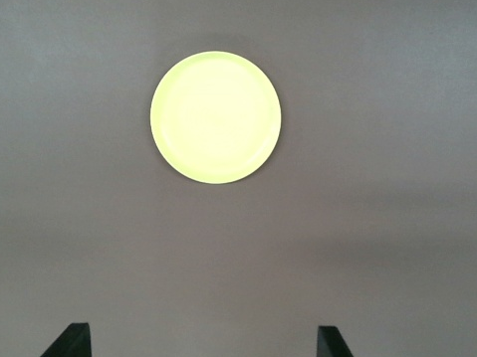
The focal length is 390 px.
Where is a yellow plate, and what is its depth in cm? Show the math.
Position in the image: (216, 114)
Edges: (215, 52), (215, 183)
Apparent span = 183 - 52 = 131 px
Physical span ≈ 18.6 cm
Distance from the camera = focal length * physical span / apparent span = 390 * 18.6 / 131 = 55.4 cm
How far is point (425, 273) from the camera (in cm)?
61.6
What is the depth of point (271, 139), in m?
0.56
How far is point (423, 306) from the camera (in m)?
0.63
